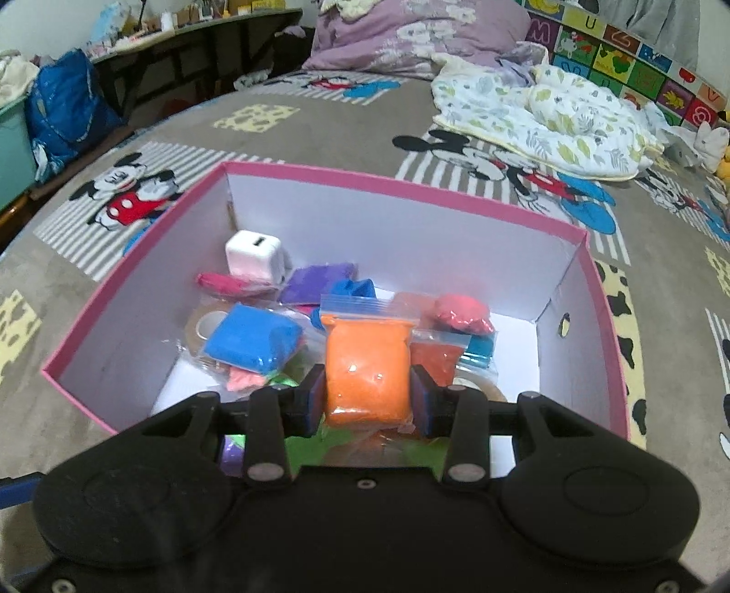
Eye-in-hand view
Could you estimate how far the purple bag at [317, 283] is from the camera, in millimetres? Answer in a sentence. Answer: From the lens, the purple bag at [317, 283] is about 259 millimetres away.
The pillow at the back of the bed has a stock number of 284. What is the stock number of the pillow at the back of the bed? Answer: The pillow's stock number is 284.
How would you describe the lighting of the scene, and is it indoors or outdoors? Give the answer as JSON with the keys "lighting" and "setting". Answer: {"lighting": "soft and even", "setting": "indoors"}
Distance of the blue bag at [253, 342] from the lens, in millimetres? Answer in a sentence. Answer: From the viewpoint of this photo, the blue bag at [253, 342] is 177 millimetres away.
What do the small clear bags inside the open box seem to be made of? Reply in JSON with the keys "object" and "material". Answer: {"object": "small clear bags", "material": "plastic"}
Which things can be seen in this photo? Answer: In view are a pink-edged open box, small bags of coloured clay-like material, a white charger cube, a roll of tape, black gripper jaws, a cartoon-print bed cover, a pillow and a patterned cloth.
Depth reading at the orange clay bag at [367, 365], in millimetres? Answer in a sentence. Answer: Looking through the camera, the orange clay bag at [367, 365] is about 132 millimetres away.
